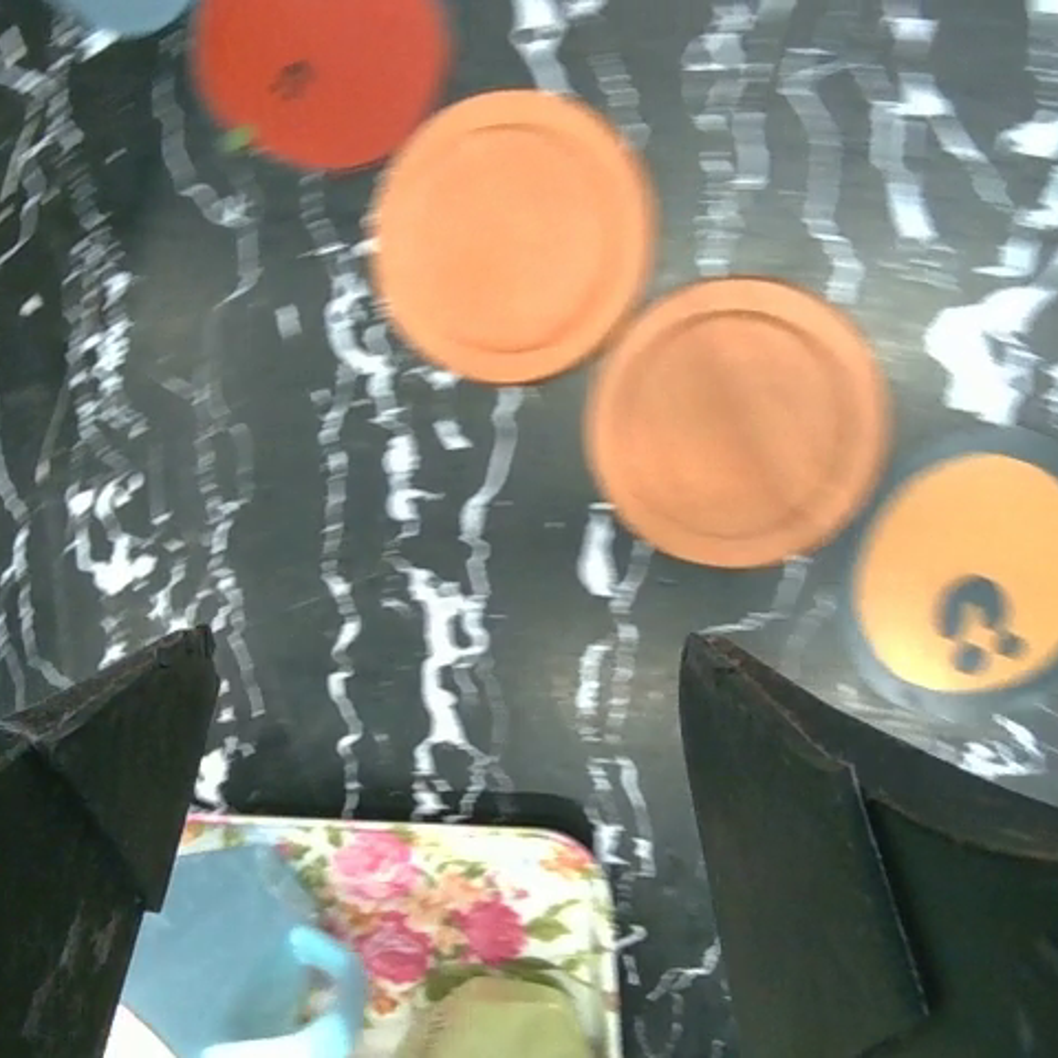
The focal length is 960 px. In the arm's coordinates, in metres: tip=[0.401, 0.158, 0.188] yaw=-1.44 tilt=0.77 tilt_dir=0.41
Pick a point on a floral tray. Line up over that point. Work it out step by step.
Floral tray: pixel (450, 902)
Spot straight below the gripper: (594, 522)
Error right in the picture ≈ -0.052 m
Error up in the picture ≈ -0.140 m
Picture right, in the arm's axes = (cos(yaw), sin(yaw)) = (cos(-1.44), sin(-1.44)) = (0.130, -0.991)
Picture up, in the arm's axes = (-sin(yaw), cos(yaw)) = (0.991, 0.130)
Move = error right * picture right + error up * picture up = -0.052 * (0.130, -0.991) + (-0.140) * (0.991, 0.130) = (-0.145, 0.033) m
New position = tip + move = (0.401, 0.158) + (-0.145, 0.033) = (0.256, 0.191) m
Length of the move = sqrt((-0.145)^2 + 0.033^2) = 0.149 m
Lined up before moving (within 0.02 m)? 0.149 >= 0.02, so no
